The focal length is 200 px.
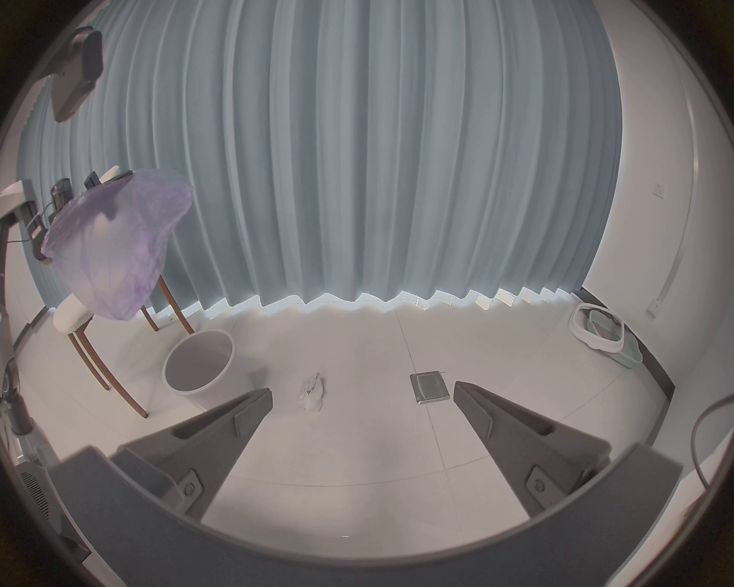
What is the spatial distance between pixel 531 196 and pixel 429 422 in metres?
1.035

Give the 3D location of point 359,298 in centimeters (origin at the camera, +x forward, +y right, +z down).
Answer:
(104.0, -3.6, 1.7)

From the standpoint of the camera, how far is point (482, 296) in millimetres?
1052

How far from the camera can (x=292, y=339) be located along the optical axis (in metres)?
0.796

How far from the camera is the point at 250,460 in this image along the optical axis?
40.3 cm

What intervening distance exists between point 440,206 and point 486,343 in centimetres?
61.7

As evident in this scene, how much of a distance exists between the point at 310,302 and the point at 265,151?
72.1 cm

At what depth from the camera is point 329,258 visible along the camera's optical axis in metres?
0.897

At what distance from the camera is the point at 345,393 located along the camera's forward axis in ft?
1.984

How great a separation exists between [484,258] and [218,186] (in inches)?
48.93

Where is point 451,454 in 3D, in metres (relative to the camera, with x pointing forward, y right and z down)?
(0.433, 0.236, 0.443)

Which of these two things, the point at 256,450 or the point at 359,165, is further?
the point at 359,165

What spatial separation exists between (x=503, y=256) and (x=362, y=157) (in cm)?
80.1

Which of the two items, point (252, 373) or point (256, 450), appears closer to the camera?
point (256, 450)

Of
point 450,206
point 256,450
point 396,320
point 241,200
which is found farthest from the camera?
point 396,320

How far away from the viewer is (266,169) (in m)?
0.646

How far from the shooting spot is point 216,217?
686 millimetres

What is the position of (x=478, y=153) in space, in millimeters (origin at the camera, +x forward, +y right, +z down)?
(616, 442, -561)

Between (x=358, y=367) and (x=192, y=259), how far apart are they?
3.011ft

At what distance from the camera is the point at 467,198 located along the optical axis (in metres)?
0.733

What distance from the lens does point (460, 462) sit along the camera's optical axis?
410 mm

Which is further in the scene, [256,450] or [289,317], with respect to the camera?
[289,317]

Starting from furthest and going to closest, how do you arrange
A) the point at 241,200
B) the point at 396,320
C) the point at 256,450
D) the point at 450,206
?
the point at 396,320, the point at 450,206, the point at 241,200, the point at 256,450
